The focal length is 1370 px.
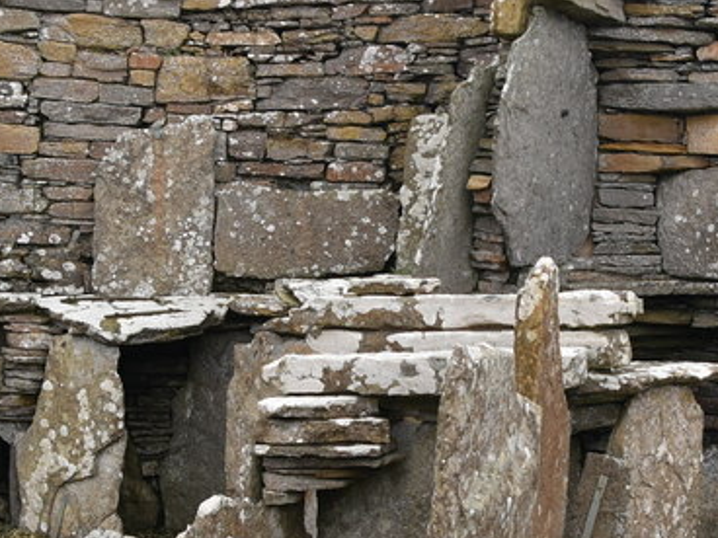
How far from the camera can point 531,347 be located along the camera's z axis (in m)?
4.74

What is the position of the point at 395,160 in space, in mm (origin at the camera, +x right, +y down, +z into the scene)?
(248, -718, 9114)

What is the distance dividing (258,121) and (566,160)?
2.27 metres

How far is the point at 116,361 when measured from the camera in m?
8.16

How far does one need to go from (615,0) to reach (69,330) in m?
3.75

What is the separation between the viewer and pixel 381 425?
17.3 ft

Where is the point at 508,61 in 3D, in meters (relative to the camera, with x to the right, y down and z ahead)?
(0.85, -1.19, 7.76)

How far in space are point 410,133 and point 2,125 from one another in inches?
103

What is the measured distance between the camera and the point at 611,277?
802cm

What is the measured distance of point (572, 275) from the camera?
8.08m

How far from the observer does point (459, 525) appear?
390cm

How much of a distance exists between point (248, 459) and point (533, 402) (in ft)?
4.81

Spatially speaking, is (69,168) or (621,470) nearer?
(621,470)

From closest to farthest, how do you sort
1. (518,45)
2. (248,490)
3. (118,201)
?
(248,490) → (518,45) → (118,201)

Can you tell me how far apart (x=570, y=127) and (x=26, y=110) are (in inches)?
141

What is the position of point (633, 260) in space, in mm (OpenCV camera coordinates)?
(1647, -53, 8100)

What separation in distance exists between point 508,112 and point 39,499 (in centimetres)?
349

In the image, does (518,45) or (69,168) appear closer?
(518,45)

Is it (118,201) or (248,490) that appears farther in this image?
(118,201)

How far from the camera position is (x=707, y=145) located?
7.92 metres

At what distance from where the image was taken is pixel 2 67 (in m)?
9.18

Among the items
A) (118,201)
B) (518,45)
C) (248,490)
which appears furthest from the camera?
(118,201)

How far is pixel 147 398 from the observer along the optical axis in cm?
894
